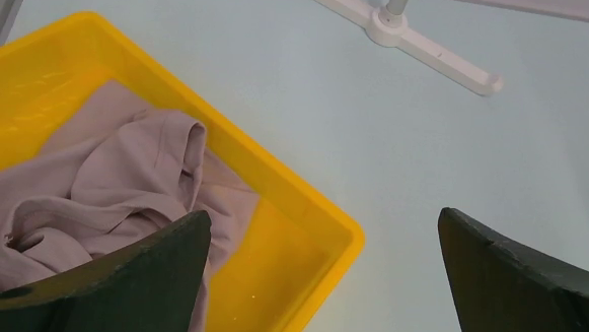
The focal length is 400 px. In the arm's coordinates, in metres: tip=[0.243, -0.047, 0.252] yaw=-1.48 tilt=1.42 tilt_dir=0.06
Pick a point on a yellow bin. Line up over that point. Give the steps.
Yellow bin: pixel (300, 246)
Spot straight below the gripper: (265, 325)
Error right in the picture ≈ 0.029 m
Error up in the picture ≈ 0.076 m
Picture right, in the arm's axes = (cos(yaw), sin(yaw)) = (cos(-1.48), sin(-1.48)) = (0.091, -0.996)
Picture up, in the arm's axes = (-sin(yaw), cos(yaw)) = (0.996, 0.091)
Move = error right × picture right + error up × picture up = 0.029 × (0.091, -0.996) + 0.076 × (0.996, 0.091) = (0.078, -0.022) m
New position = tip + move = (0.243, -0.047) + (0.078, -0.022) = (0.321, -0.069) m
Distance to move = √(0.078² + (-0.022)²) = 0.081 m
Lined up before moving (within 0.02 m)? 0.081 ≥ 0.02, so no
